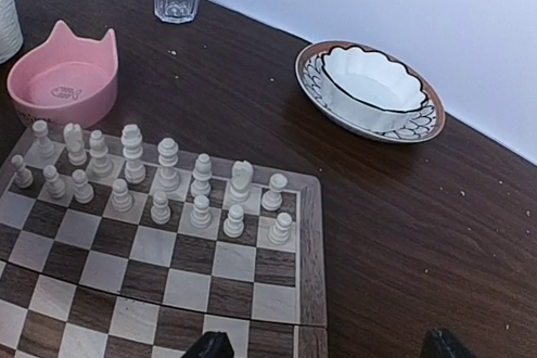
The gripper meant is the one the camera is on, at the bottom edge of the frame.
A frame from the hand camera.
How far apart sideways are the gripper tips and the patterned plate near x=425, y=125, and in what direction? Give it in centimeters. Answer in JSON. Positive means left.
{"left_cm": -13.1}
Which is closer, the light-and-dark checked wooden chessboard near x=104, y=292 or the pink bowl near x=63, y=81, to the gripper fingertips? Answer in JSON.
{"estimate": "light-and-dark checked wooden chessboard"}
